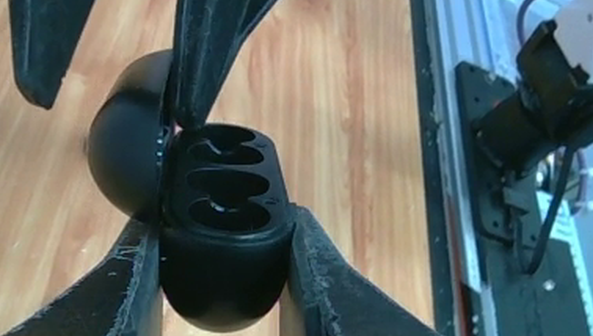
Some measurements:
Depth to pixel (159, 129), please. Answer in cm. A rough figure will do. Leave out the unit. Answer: 14
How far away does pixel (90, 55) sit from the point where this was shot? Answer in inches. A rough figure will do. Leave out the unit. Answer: 19
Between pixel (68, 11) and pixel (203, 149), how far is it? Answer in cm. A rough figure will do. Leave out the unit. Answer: 6
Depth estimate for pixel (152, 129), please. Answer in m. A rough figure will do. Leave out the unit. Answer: 0.14
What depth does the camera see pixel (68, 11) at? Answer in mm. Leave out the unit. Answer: 164
